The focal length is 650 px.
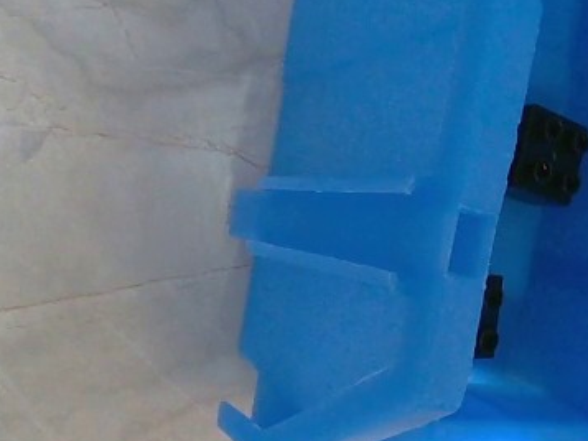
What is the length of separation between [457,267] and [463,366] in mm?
19

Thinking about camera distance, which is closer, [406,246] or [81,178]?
[406,246]

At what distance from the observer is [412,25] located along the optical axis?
14.5cm

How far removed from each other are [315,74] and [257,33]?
3.5 centimetres

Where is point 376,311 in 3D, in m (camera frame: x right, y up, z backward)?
(0.017, -0.019, -0.136)

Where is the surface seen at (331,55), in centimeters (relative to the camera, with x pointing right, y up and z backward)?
(1.0, 4.6, -18.6)

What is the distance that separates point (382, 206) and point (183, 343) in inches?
4.09

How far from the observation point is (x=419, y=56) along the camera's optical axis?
0.140 metres

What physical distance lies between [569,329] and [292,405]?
0.135 metres

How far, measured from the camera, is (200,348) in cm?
21.4

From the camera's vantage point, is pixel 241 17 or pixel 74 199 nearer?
pixel 74 199

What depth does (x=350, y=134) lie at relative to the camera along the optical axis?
0.164 metres

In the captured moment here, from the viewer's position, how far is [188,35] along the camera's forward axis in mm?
207

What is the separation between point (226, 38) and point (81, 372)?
11.6 centimetres

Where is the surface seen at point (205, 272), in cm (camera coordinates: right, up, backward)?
(-3.0, -1.7, -21.4)

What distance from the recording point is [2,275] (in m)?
0.185

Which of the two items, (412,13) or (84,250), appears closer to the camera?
(412,13)

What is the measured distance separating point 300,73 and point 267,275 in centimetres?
6.4

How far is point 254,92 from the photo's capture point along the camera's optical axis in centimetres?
21.9

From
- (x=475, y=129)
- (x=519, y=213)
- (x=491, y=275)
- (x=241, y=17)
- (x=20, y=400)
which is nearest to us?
(x=475, y=129)

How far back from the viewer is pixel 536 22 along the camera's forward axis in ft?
0.400

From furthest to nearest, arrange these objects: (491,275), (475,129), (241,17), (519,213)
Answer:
(519,213) → (491,275) → (241,17) → (475,129)

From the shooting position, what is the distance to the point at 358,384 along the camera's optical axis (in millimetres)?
135
